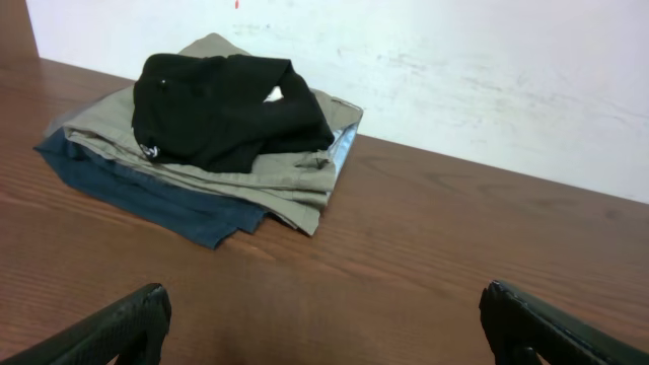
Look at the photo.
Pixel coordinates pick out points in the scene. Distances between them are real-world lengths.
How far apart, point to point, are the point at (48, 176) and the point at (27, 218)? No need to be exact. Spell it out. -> Sixty-six millimetres
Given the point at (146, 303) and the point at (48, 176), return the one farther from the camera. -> The point at (48, 176)
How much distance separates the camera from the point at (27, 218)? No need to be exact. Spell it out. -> Two hundred ninety-one millimetres
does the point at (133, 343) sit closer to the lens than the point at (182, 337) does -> Yes
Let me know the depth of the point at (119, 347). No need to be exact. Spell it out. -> Seventy-two millimetres
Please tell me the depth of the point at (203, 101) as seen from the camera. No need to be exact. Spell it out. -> Three hundred forty-three millimetres
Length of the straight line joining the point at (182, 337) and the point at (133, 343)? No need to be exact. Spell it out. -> One hundred eighty-four millimetres
